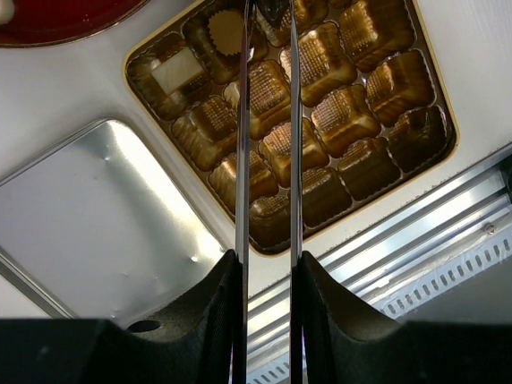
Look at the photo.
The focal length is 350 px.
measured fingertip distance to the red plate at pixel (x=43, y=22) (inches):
9.3
